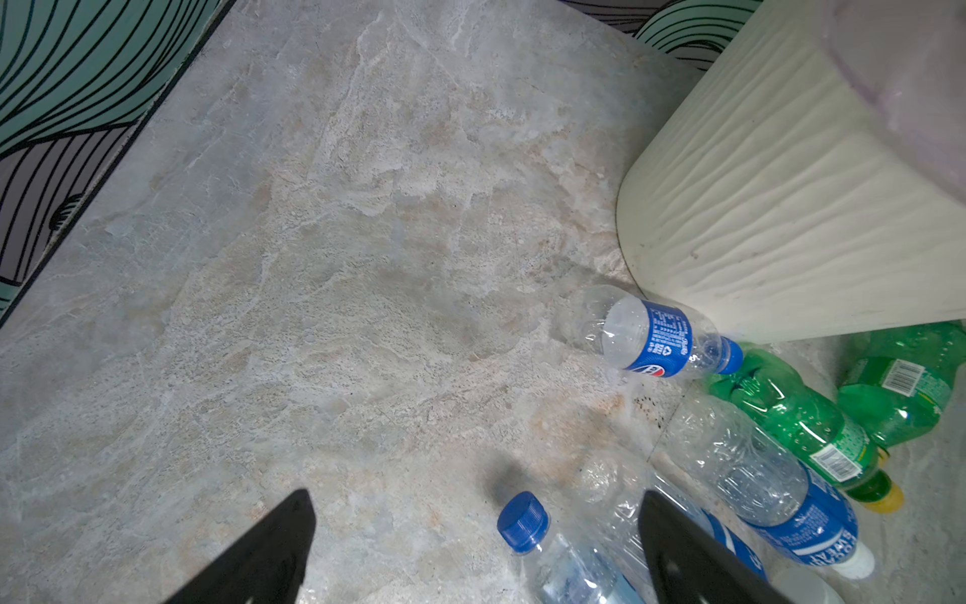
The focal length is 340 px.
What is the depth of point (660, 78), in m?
0.417
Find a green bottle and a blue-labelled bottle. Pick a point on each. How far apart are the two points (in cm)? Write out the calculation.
Green bottle: at (766, 388), depth ≈ 27.4 cm
Blue-labelled bottle: at (655, 338), depth ≈ 25.6 cm
Difference across the image ≈ 10.7 cm
Depth difference = 27.4 - 25.6 = 1.8 cm
Distance = sqrt(difference across the image^2 + depth difference^2) = sqrt(10.7^2 + 1.8^2) = 10.9 cm
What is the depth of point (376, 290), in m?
0.278
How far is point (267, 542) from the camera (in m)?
0.072
